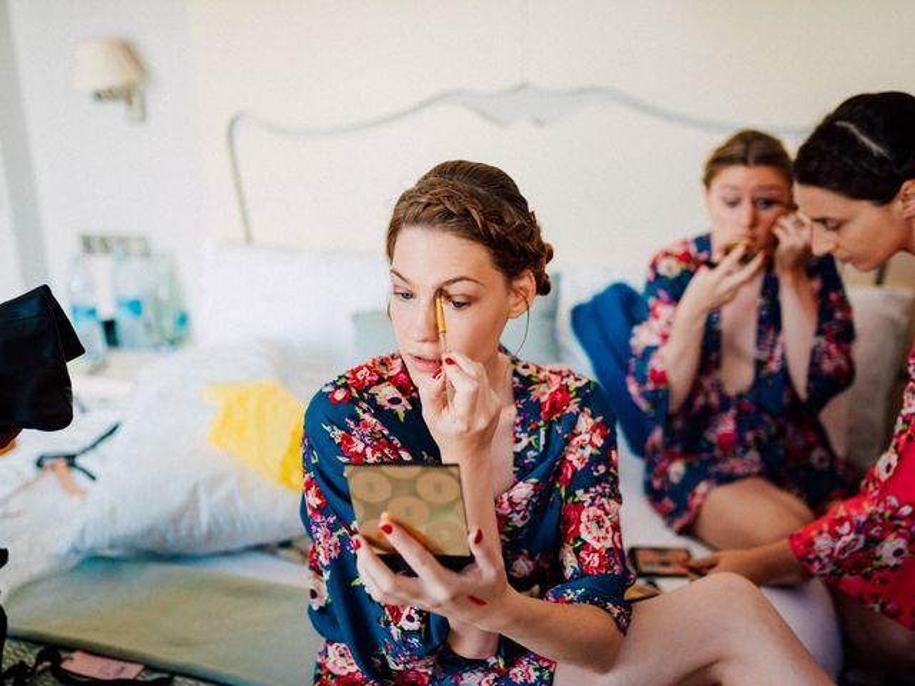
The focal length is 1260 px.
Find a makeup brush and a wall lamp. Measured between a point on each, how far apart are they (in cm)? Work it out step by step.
Makeup brush: at (443, 345), depth ≈ 183.5 cm
Wall lamp: at (110, 73), depth ≈ 325.2 cm
Offset across the image ≈ 112.4 cm
Depth offset = 325.2 − 183.5 = 141.7 cm
Straight-line distance = √(offset across the image² + depth offset²) = √(112.4² + 141.7²) = 180.9 cm
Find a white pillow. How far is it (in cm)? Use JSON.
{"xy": [185, 468], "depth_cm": 245.7}
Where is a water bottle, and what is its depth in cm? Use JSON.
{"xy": [86, 309], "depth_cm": 318.2}
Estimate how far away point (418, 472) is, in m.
1.632
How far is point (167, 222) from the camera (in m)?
3.524
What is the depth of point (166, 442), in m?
2.513
